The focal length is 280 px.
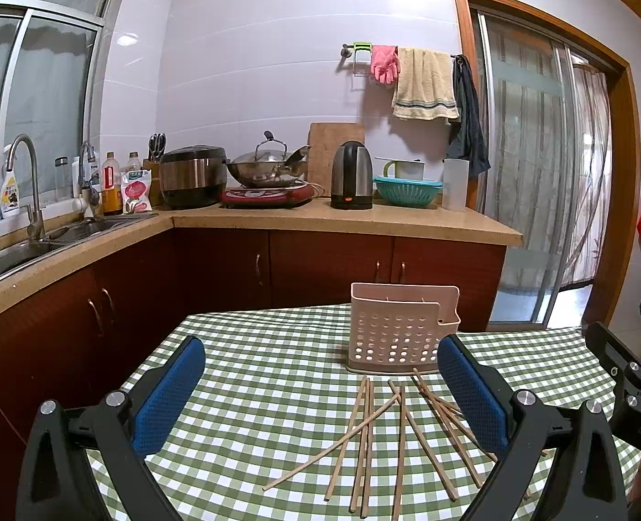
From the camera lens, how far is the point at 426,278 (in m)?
0.809

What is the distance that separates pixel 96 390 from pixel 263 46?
1602mm

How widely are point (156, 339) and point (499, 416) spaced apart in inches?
38.52

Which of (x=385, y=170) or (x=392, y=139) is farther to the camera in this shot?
(x=392, y=139)

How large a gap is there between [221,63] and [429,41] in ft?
3.576

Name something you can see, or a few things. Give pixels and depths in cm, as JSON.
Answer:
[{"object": "checked tablecloth", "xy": [249, 391], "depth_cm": 41.1}]

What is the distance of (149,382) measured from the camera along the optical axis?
76 millimetres

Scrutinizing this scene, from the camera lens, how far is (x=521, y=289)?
1.532 metres

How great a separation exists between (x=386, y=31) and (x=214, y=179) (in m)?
1.102

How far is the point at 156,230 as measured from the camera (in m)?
0.781

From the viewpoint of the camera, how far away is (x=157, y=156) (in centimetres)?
105.0

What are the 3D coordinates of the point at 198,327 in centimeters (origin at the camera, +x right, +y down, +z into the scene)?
(-27.4, 15.0, 58.0)

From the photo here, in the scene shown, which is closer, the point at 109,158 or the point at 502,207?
the point at 109,158

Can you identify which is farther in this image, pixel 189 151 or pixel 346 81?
pixel 346 81

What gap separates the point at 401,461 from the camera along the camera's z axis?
0.282m

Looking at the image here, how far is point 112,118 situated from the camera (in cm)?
99.8

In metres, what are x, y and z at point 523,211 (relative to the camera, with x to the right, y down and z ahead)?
(1.260, -0.306, 1.400)

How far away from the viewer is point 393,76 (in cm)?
100.8
